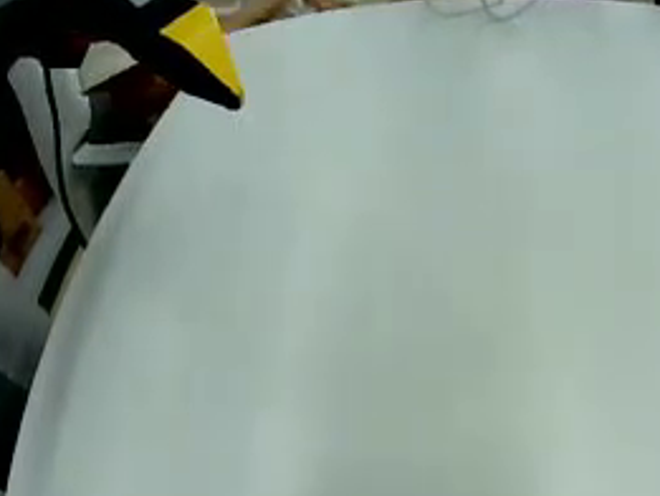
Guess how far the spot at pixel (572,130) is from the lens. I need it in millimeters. 317 millimeters
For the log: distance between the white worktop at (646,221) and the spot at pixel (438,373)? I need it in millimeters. 143 millimeters
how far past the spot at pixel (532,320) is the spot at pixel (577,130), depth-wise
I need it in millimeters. 87 millimeters
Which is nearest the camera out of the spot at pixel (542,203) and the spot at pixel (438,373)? The spot at pixel (438,373)
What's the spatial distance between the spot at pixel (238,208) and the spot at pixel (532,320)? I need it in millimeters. 194 millimeters
